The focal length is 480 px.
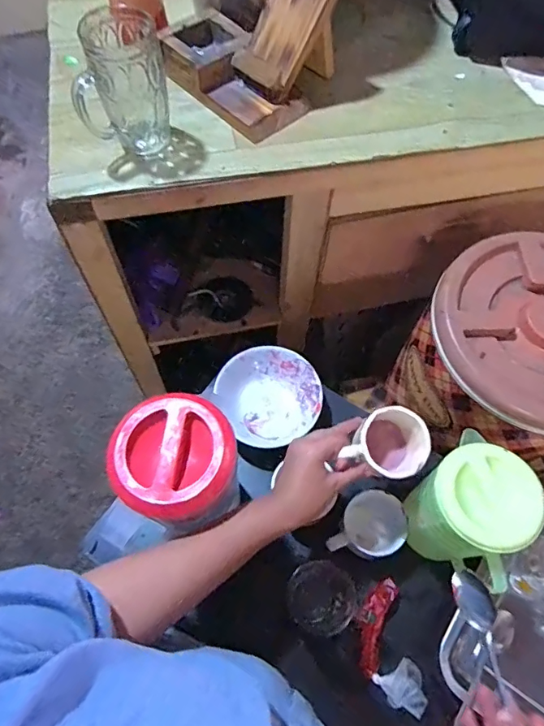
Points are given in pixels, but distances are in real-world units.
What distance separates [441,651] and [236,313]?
1.985ft

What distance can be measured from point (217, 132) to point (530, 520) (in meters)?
0.56

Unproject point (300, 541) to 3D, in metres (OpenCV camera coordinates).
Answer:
(0.037, 0.234, 0.633)

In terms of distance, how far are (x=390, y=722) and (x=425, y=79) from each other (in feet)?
2.65

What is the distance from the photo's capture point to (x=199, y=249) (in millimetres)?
810

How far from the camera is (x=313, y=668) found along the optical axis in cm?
58.3

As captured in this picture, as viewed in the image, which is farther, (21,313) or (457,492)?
(21,313)

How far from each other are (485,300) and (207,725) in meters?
0.54

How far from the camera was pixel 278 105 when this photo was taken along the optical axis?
0.60 metres

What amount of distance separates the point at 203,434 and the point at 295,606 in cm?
28.0

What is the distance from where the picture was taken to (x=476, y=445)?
52.0 centimetres

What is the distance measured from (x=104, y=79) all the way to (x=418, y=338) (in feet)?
1.60

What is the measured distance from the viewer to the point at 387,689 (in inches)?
22.43

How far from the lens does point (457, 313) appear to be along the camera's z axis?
1.939 ft

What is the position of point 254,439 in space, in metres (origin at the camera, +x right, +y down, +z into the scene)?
(-0.026, 0.114, 0.719)

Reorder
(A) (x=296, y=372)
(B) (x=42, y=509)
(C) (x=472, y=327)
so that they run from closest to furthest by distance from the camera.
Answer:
1. (C) (x=472, y=327)
2. (A) (x=296, y=372)
3. (B) (x=42, y=509)

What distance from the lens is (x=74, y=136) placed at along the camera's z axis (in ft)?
1.97

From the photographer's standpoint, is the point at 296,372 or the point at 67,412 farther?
the point at 67,412

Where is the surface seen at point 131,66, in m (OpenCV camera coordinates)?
(-0.141, -0.298, 0.484)

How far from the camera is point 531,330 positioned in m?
0.60

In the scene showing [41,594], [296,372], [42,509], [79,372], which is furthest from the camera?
[79,372]

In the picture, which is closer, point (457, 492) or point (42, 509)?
point (457, 492)

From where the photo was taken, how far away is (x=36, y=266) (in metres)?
1.75
